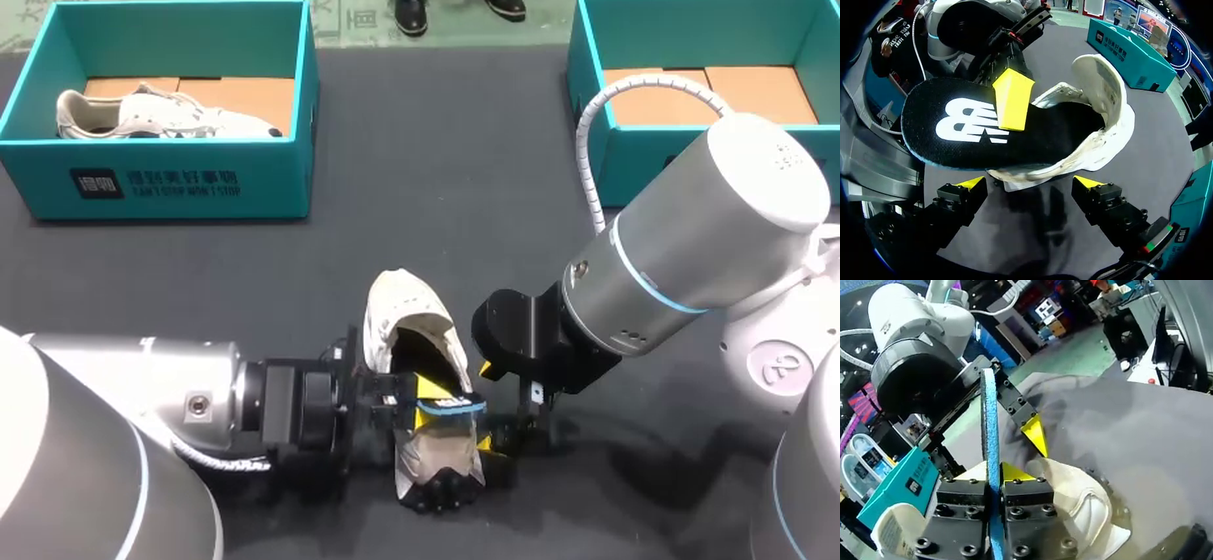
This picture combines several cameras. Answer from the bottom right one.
Guess how far the shoe located at (x=1094, y=509) is from the lens. Tell me briefly. Answer: About 9.7 centimeters.
Guess how far the spot at (x=1107, y=467) is from the lens. Tell me briefly. Answer: About 20.0 centimeters.
Guess how far the spot at (x=1120, y=343) is from the lens. Tell me briefly. Answer: About 142.6 centimeters.
Guess how far the spot at (x=1107, y=470) is from the lens. Tell me briefly. Answer: About 19.7 centimeters.
Guess how far the spot at (x=1065, y=465) is from the lens. Tell me briefly. Answer: About 12.1 centimeters.
